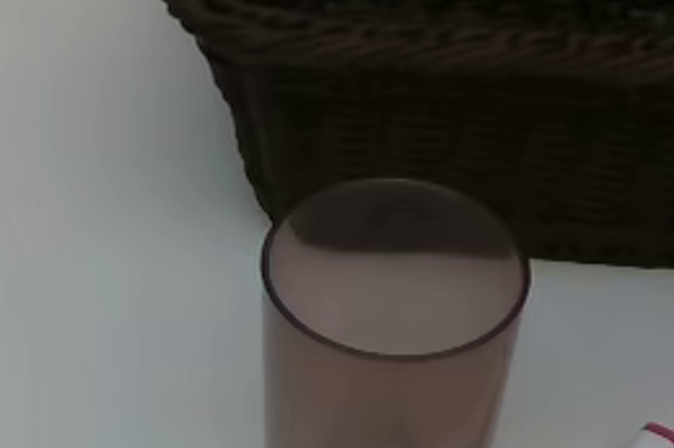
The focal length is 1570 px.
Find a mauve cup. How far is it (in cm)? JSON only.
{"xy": [395, 280], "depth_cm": 43.3}
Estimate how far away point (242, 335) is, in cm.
54.4
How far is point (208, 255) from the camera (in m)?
0.568
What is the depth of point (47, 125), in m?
0.613
